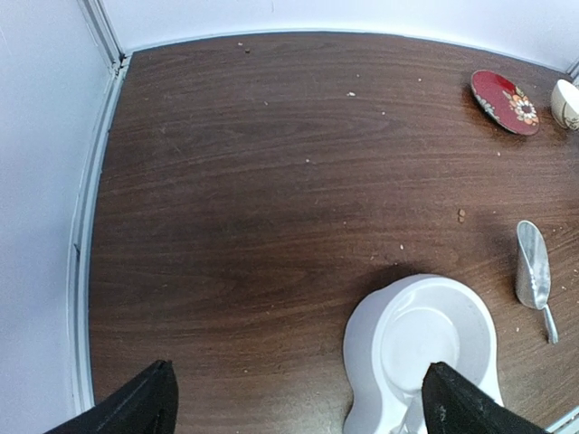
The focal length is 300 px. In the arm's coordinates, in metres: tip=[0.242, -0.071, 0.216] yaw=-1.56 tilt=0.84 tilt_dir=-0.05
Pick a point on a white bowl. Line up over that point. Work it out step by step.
White bowl: at (425, 320)
Going straight down, the gripper lands at: (286, 361)
Gap right in the picture ≈ 0.145 m
Gap up in the picture ≈ 0.037 m
Picture right, in the arm's axes = (cos(yaw), sin(yaw)) = (cos(-1.56), sin(-1.56)) = (0.011, -1.000)
Picture up, in the arm's axes = (-sin(yaw), cos(yaw)) = (1.000, 0.011)
Move = gap right * picture right + gap up * picture up = 0.145 * (0.011, -1.000) + 0.037 * (1.000, 0.011) = (0.039, -0.145) m
Goal = tip + move = (0.242, -0.071) + (0.039, -0.145) = (0.281, -0.216) m
Distance to move = sqrt(0.039^2 + (-0.145)^2) = 0.150 m
Lined up already (within 0.02 m)? 0.150 >= 0.02, so no
